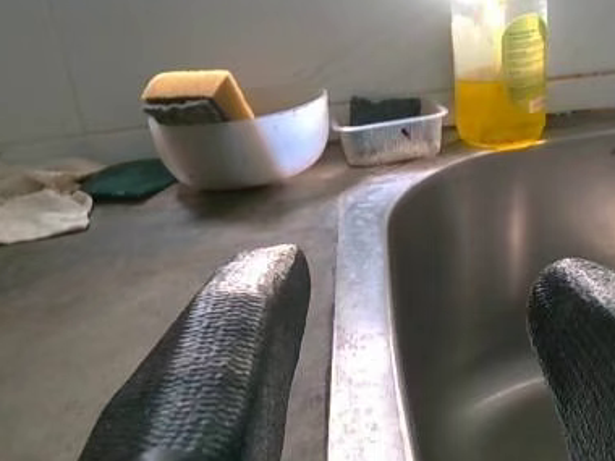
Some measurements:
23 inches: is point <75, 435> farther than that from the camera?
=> No.
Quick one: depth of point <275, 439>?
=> 3.1 inches from the camera.
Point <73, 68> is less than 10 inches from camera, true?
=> No.
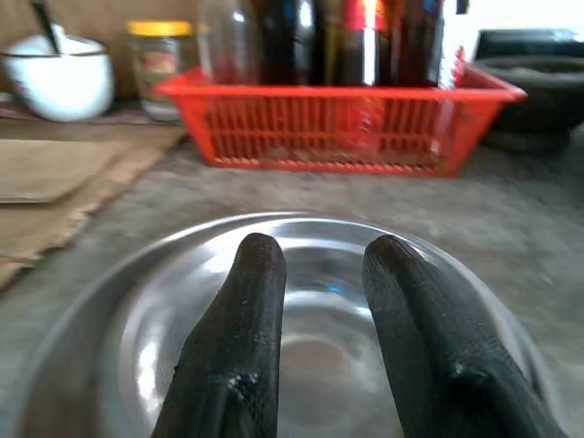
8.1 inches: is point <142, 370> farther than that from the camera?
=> No.
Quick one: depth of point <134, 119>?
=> 20.0 inches from the camera.
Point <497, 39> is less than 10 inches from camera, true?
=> No.
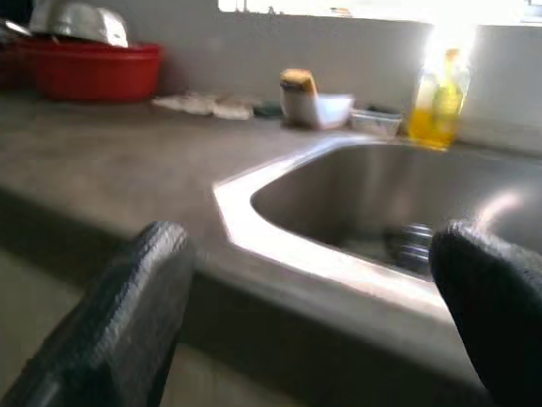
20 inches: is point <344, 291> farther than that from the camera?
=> No.
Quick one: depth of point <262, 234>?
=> 10.9 inches from the camera.
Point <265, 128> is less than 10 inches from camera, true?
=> No.
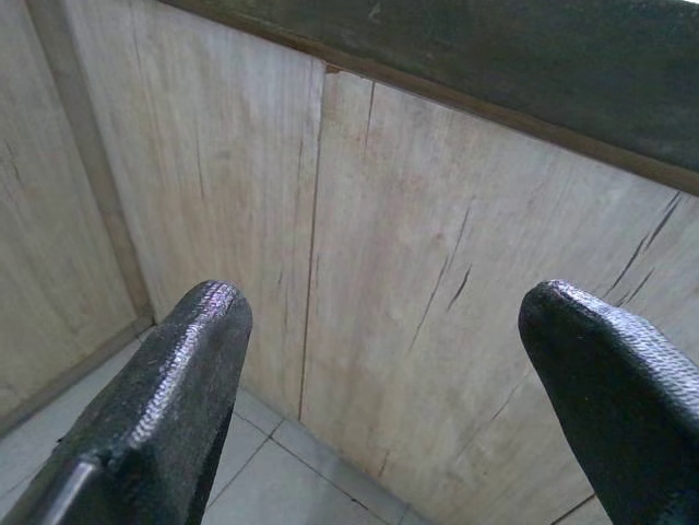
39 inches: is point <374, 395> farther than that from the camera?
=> No.
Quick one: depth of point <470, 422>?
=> 20.8 inches from the camera.
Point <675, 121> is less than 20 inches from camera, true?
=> Yes.
